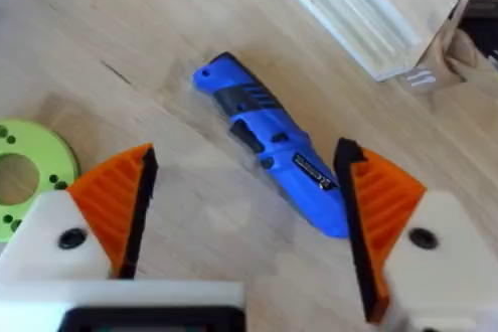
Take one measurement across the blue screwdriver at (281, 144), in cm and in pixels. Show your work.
True size ≈ 5.0 cm
Endpoints: (260, 163), (300, 128)
Apparent size = sqrt((300 - 260)^2 + (163 - 128)^2) = 53 px
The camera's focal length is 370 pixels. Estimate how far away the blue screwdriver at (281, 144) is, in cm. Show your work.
Depth = focal length * true size / apparent size = 370 * 5.0 / 53 = 34.9 cm
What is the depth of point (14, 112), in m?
0.30
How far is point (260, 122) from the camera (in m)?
0.33
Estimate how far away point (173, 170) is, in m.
0.34
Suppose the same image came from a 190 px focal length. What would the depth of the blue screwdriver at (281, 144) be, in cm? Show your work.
Depth = focal length * true size / apparent size = 190 * 5.0 / 53 = 17.9 cm
